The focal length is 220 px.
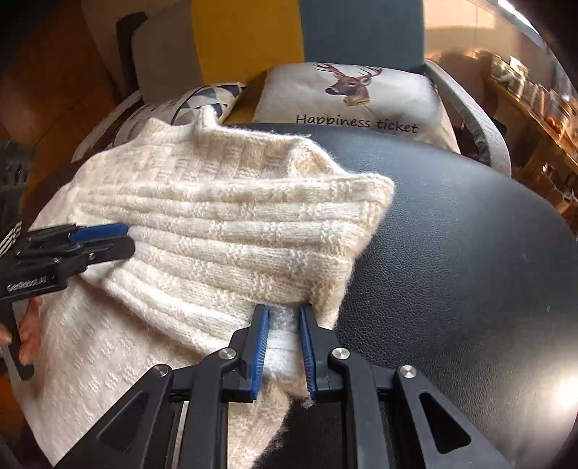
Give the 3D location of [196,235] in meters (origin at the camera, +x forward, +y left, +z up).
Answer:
(0.145, 0.060, 0.011)

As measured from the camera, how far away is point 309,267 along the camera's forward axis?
4.61 inches

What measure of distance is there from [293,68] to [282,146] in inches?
19.71

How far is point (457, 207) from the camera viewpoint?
0.475ft

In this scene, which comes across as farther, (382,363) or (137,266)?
(137,266)

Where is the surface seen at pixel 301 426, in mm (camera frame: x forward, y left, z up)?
(96, -10, -97)

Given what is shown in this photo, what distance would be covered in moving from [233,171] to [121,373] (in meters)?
0.19

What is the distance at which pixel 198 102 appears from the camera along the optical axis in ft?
1.66

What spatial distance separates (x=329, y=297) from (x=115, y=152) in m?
0.38

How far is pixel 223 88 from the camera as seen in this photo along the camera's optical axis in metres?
0.55

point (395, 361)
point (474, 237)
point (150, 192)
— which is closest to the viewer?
point (395, 361)

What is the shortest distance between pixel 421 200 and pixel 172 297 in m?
0.20

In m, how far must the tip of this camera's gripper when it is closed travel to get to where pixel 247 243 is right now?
0.05

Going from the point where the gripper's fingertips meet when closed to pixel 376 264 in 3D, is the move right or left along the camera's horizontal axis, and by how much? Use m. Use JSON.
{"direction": "right", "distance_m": 0.058}

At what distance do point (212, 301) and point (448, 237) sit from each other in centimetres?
17.1

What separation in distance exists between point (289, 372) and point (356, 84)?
563 millimetres

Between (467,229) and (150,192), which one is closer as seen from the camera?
(467,229)

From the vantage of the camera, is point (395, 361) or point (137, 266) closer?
point (395, 361)

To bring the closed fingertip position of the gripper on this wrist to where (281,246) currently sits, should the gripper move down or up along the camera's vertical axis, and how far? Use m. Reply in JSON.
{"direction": "up", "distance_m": 0.039}

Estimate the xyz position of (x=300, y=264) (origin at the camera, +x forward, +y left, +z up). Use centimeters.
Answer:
(11.9, -0.9, -0.7)

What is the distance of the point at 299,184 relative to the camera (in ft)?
0.46

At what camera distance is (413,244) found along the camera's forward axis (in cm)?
13.7

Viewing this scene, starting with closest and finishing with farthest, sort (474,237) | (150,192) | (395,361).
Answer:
(395,361)
(474,237)
(150,192)

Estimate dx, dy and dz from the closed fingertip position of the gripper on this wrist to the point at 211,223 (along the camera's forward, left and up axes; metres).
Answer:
(0.017, 0.051, 0.056)

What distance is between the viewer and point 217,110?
0.53 metres

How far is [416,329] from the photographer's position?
0.365 feet

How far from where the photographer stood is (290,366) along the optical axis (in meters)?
0.10
